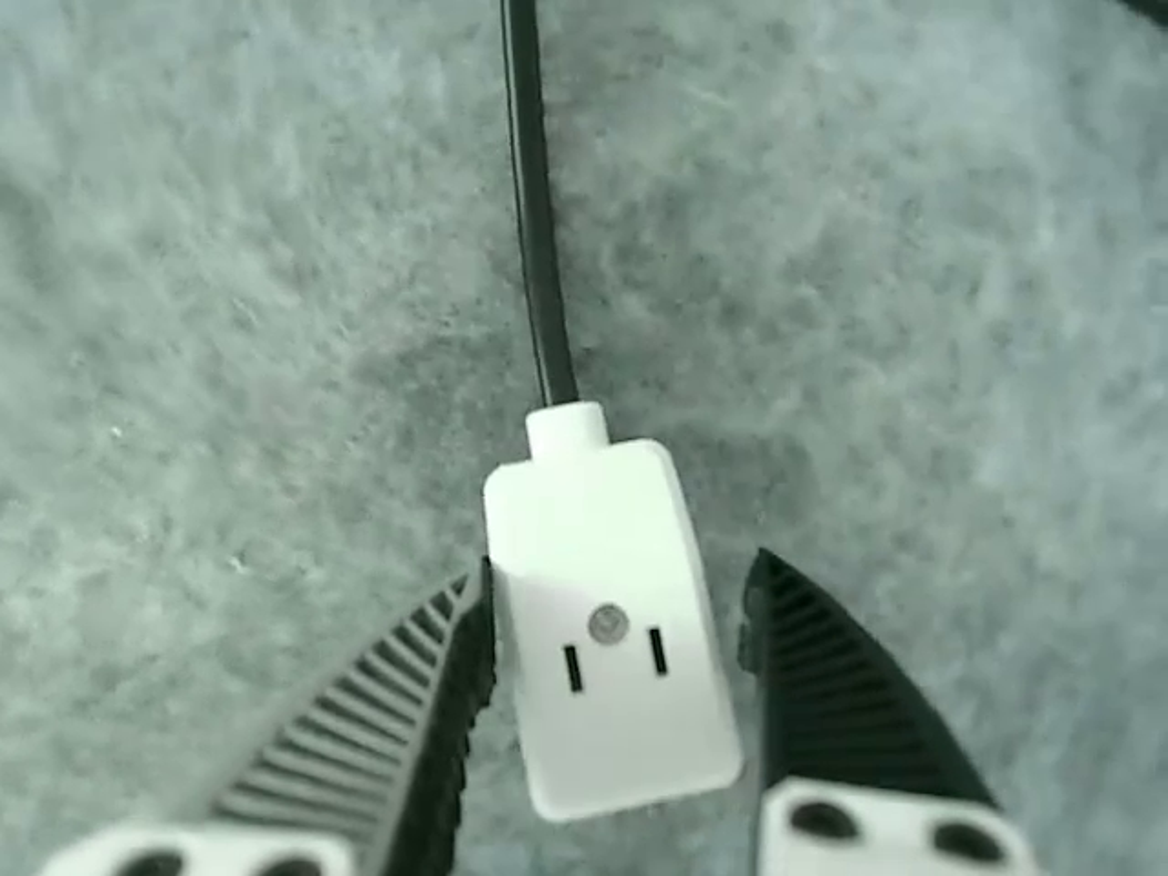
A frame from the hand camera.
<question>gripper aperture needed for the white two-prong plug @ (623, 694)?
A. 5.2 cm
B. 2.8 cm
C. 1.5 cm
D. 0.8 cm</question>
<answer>B</answer>
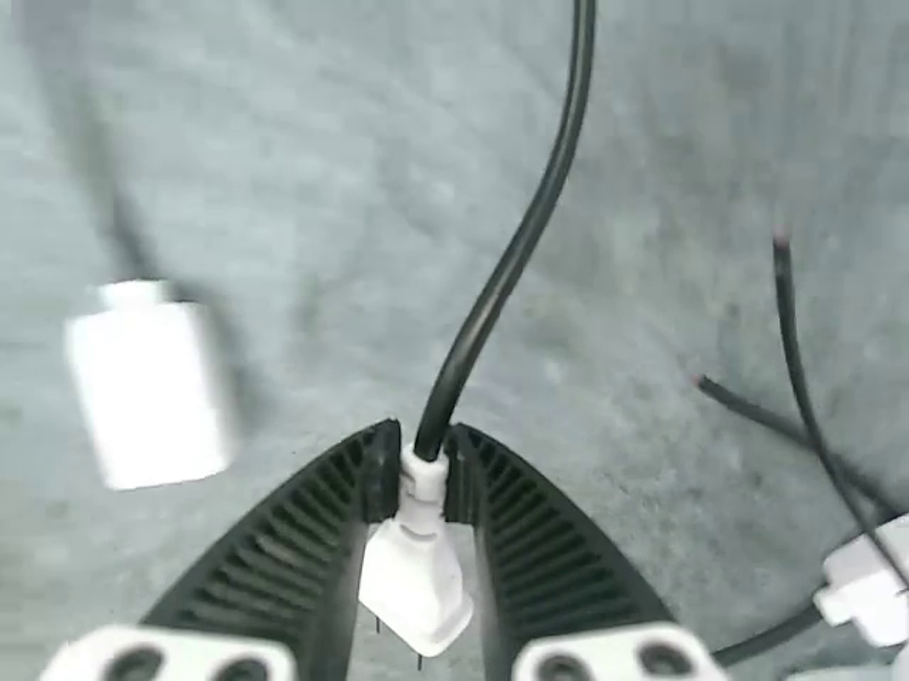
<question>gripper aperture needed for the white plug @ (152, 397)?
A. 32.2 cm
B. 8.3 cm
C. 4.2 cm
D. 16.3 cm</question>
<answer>C</answer>
